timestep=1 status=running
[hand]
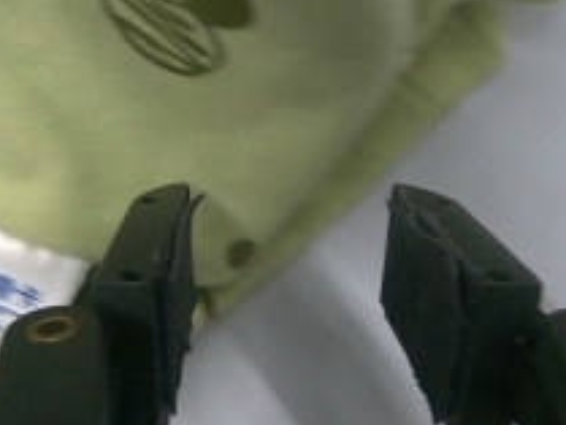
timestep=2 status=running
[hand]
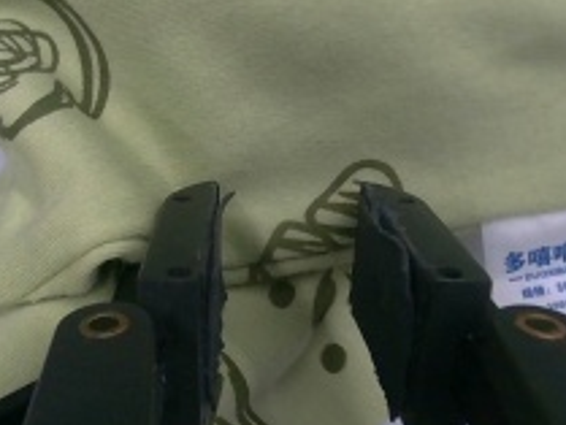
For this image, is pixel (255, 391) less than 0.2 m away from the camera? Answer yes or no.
yes
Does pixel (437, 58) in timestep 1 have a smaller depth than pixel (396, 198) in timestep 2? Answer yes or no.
no
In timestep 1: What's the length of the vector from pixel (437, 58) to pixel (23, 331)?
0.120 m
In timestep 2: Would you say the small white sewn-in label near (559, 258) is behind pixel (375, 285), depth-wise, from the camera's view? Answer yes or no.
yes
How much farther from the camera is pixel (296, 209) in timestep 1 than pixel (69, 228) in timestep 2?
0.046 m
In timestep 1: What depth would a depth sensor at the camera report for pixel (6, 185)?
0.107 m
